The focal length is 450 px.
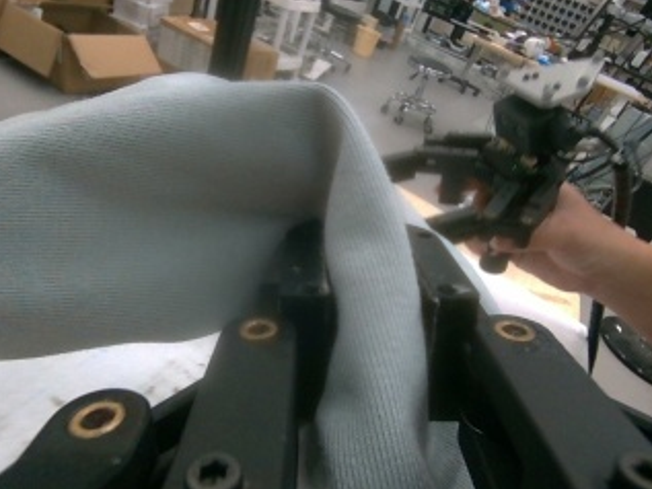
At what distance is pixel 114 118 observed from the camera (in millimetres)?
87

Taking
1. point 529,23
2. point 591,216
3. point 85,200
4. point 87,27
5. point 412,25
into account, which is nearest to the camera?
point 85,200

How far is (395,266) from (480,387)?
2.5 centimetres

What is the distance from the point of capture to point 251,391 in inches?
2.40

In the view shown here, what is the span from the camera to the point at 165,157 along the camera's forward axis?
9.1 cm

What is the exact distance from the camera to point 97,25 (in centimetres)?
204.4

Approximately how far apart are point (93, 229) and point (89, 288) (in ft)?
0.041

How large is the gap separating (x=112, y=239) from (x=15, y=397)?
0.607ft

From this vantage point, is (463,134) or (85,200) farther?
(463,134)

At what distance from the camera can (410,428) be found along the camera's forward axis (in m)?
0.070

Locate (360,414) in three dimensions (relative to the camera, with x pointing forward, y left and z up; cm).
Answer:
(7.1, -0.6, -2.7)

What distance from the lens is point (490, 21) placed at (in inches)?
178.86

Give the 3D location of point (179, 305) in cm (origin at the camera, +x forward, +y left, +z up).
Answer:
(9.9, 3.3, -1.4)

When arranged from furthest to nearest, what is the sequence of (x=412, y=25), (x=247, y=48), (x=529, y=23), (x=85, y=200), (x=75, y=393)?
(x=412, y=25)
(x=529, y=23)
(x=247, y=48)
(x=75, y=393)
(x=85, y=200)

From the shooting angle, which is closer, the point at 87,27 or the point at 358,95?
the point at 87,27

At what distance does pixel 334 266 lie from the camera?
0.085m

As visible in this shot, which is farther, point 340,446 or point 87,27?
point 87,27

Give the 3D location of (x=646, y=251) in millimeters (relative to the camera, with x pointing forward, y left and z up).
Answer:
(321, -227, -5)

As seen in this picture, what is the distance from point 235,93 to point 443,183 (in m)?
0.293

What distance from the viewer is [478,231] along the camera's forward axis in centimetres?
28.9

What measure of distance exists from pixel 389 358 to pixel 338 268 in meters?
0.019

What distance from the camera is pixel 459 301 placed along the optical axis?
0.076 m

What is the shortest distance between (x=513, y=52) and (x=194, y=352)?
2591 millimetres
